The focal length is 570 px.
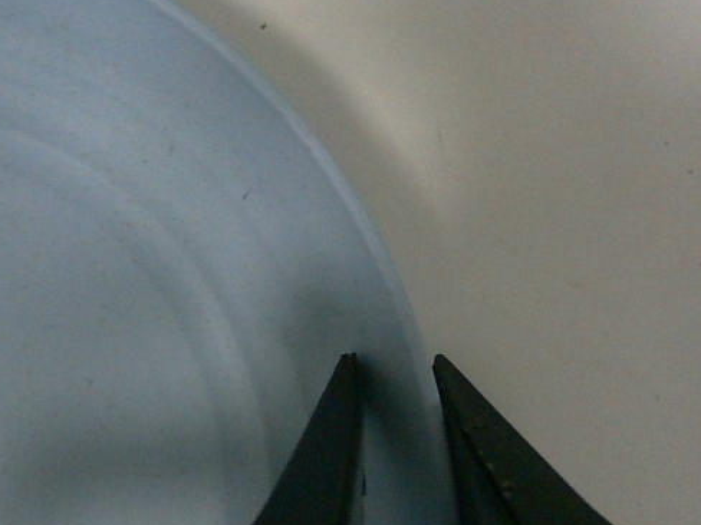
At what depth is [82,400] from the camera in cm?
10.4

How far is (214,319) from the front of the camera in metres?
0.108

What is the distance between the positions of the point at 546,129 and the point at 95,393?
0.108 m

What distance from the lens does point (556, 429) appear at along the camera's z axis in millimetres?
117

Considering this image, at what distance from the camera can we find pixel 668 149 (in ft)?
0.421

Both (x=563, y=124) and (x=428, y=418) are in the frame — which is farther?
(x=563, y=124)

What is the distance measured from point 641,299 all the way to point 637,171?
0.092ft

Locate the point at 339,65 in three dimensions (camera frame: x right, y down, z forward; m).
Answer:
(-0.002, -0.044, 0.125)

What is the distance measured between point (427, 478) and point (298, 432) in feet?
0.077

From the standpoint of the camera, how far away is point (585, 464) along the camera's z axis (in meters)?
0.117

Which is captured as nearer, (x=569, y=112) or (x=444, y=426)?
(x=444, y=426)

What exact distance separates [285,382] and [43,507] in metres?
0.048

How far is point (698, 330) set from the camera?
0.403ft

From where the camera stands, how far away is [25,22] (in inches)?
4.16

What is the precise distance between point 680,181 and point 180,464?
119mm

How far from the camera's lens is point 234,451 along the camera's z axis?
10.6 cm

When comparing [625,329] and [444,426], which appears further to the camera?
[625,329]

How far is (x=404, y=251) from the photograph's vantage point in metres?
0.119

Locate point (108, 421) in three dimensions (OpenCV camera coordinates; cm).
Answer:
(-4.5, 2.9, 10.4)

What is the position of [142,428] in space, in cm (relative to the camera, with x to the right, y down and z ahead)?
(-3.8, 3.1, 10.5)

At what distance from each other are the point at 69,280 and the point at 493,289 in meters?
0.085
